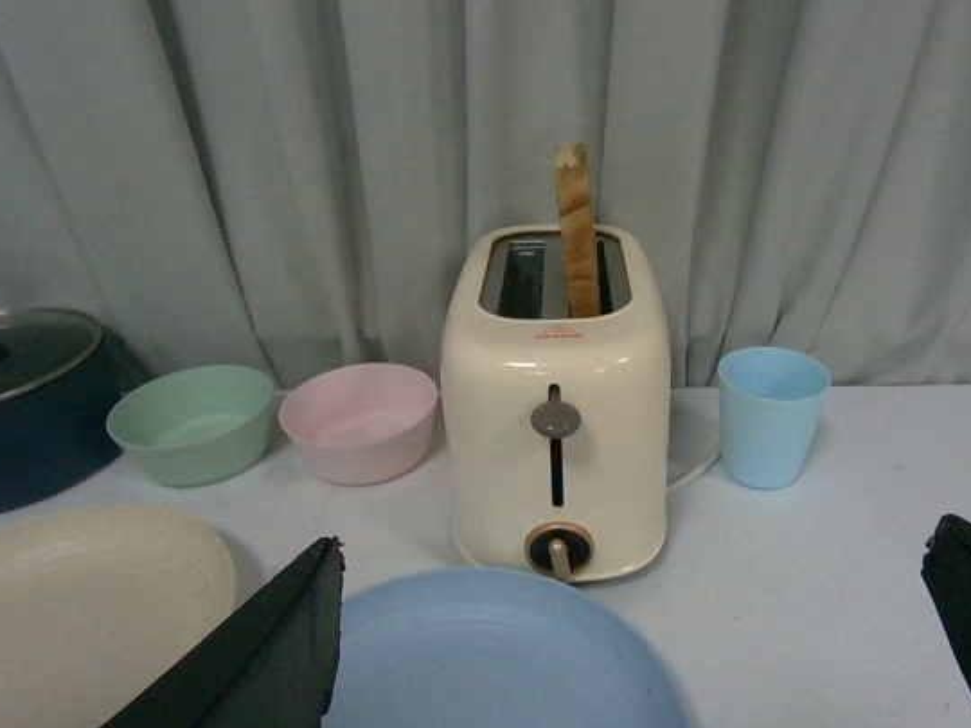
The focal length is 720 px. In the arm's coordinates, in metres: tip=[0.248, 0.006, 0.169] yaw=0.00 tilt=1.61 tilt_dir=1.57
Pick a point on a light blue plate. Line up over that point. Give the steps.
Light blue plate: pixel (495, 698)
Going straight down, the gripper lands: below the image
Error right in the image ≈ -0.043 m
Error up in the image ≈ 0.168 m
Image right, in the arm's axes = (cos(yaw), sin(yaw)) = (cos(0.00), sin(0.00)) = (1.000, 0.000)
Image up, in the arm's axes = (-sin(yaw), cos(yaw)) = (0.000, 1.000)
Move = error right × image right + error up × image up = -0.043 × (1.000, 0.000) + 0.168 × (0.000, 1.000) = (-0.043, 0.168) m
Goal = tip + move = (0.248, 0.006) + (-0.043, 0.168) = (0.205, 0.174) m
Length of the move = √((-0.043)² + 0.168²) = 0.173 m
Lined up to begin with (within 0.02 m)? 0.173 ≥ 0.02, so no
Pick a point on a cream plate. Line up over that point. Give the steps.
Cream plate: pixel (80, 631)
Going straight down, the gripper lands: below the image
Error right in the image ≈ -0.288 m
Error up in the image ≈ 0.216 m
Image right, in the arm's axes = (cos(yaw), sin(yaw)) = (cos(0.00), sin(0.00)) = (1.000, 0.000)
Image up, in the arm's axes = (-sin(yaw), cos(yaw)) = (0.000, 1.000)
Move = error right × image right + error up × image up = -0.288 × (1.000, 0.000) + 0.216 × (0.000, 1.000) = (-0.288, 0.216) m
Goal = tip + move = (0.248, 0.006) + (-0.288, 0.216) = (-0.040, 0.222) m
Length of the move = √((-0.288)² + 0.216²) = 0.360 m
Lined up to begin with (within 0.02 m)? 0.360 ≥ 0.02, so no
